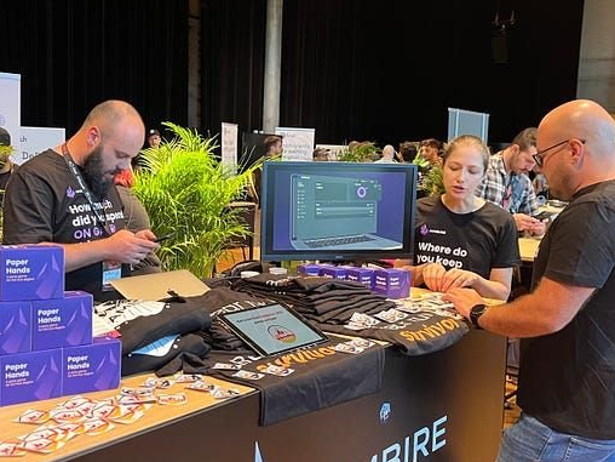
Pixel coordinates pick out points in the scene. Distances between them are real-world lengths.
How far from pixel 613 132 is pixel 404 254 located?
2.50ft

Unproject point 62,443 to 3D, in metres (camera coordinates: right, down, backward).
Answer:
(-0.36, 0.31, -1.03)

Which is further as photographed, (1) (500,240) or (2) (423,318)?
(1) (500,240)

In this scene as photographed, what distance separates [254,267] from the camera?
235 centimetres

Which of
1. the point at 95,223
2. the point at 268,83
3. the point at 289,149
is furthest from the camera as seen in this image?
the point at 268,83

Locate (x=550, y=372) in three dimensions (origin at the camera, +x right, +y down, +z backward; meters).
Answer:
(0.59, 0.35, -1.80)

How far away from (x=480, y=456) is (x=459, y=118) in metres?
6.68

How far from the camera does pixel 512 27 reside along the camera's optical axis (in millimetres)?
13319

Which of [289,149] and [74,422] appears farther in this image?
[289,149]

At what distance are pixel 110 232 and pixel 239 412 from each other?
53.1 inches

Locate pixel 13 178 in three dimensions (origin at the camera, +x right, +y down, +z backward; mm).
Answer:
(-958, -170, -2278)

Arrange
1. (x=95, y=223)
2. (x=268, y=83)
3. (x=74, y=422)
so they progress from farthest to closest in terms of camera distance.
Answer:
(x=268, y=83) → (x=95, y=223) → (x=74, y=422)

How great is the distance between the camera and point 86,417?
1132 mm

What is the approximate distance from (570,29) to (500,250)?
11.5 meters

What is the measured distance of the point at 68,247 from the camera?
2.16 metres

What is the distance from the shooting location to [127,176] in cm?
350

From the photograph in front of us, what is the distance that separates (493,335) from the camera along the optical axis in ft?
7.02

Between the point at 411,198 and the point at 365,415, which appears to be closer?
the point at 365,415

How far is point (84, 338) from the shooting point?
124 cm

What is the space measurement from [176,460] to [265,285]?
2.68ft

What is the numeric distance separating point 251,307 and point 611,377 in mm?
869

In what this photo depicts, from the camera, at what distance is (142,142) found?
97.8 inches

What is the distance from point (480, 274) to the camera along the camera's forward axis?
264 cm
